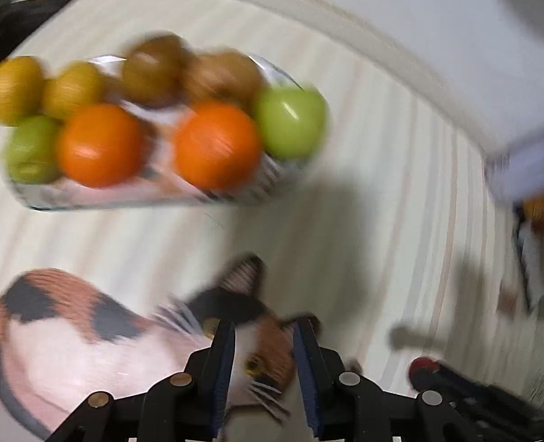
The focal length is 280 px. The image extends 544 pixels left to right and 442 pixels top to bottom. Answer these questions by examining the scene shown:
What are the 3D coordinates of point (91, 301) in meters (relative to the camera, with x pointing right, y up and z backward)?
(-0.141, -0.059, -0.175)

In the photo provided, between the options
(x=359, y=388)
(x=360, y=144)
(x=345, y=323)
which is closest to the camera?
(x=359, y=388)

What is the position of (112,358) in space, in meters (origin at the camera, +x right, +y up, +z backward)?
(-0.124, -0.103, -0.168)

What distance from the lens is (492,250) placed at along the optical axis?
333 mm

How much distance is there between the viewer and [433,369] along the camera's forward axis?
0.497 ft

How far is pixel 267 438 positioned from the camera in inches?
7.16

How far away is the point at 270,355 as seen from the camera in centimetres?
20.4

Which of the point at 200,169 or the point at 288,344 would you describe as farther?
the point at 288,344

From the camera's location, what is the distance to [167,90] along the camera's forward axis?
0.618 feet

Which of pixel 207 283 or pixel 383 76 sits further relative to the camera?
pixel 383 76

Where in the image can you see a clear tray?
(49,201)

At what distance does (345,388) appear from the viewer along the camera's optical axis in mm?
67

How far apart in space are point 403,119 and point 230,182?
0.897ft

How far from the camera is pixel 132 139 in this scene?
0.171 m

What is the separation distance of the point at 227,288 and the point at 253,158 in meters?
0.101

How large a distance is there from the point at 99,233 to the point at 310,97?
19.5 centimetres

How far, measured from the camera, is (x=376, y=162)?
289mm

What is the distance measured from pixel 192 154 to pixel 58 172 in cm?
11.0
